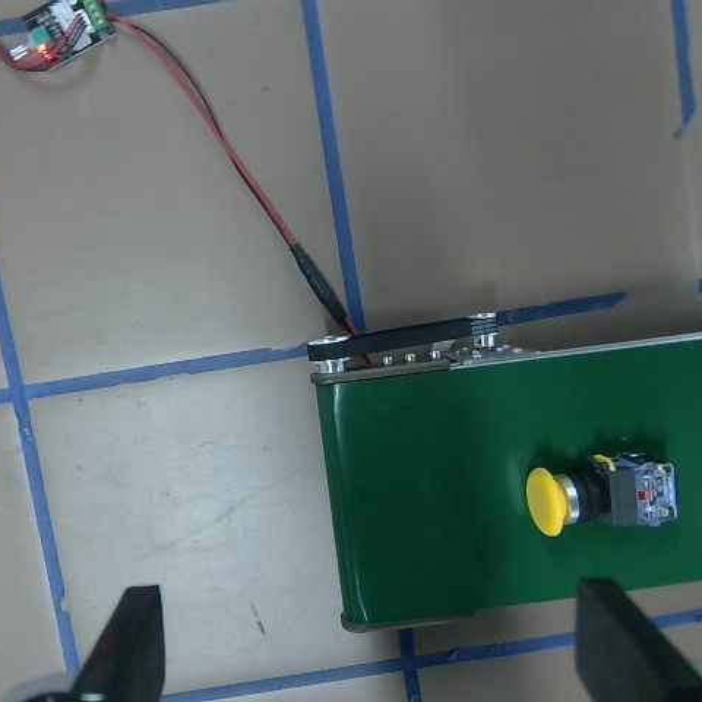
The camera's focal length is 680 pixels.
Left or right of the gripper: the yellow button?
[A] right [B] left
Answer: A
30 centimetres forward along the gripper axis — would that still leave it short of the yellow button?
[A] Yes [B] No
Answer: B
